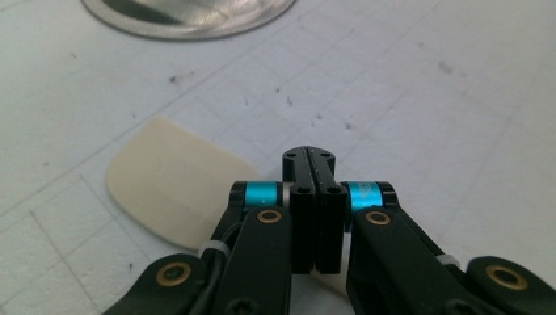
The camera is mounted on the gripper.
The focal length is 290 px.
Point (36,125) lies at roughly 12.4 cm from the camera.
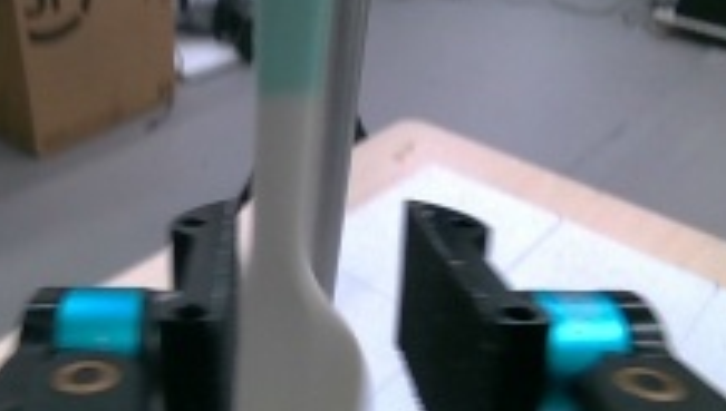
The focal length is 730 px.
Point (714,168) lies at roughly 223.1 cm from the camera.
